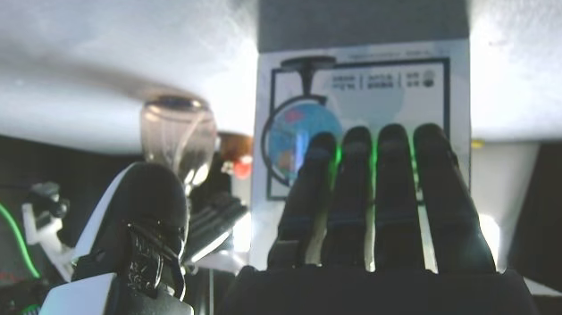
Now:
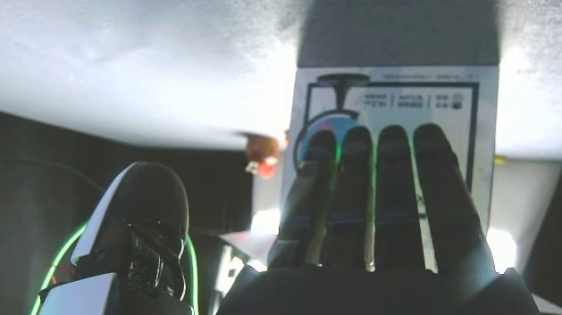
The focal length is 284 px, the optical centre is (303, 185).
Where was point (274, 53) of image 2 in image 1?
[232, 38]
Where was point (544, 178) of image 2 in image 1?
[522, 159]
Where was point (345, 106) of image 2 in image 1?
[312, 91]
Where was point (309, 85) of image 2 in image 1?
[273, 71]
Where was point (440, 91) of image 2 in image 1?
[411, 69]
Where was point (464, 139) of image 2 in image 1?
[439, 118]
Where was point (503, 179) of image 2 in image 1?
[482, 162]
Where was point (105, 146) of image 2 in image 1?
[74, 156]
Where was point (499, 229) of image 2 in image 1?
[481, 214]
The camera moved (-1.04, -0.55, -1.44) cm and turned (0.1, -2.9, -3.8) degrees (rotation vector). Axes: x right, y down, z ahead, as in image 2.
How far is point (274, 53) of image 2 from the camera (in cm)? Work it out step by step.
Same point in image 1: (232, 38)
Lens distortion: small
Without the rotation = (232, 38) rotated by (-0.1, 2.9, 3.8) degrees = (257, 36)
Disparity in x = 257 - 274 = -17 px
Pixels from centre = 257 - 303 = -46 px
Depth = (focal length · move right - pixels from centre · move ahead) / disparity = (284 · (-1.04) - (-46) · (-1.44)) / (-17) = (-295.36 - 66.24) / (-17) = -361.6 / (-17) = 21.3 cm
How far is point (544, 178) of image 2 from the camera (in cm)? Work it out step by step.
Same point in image 1: (522, 159)
Lens distortion: too large to triangulate
Depth ≈ 48.4 cm
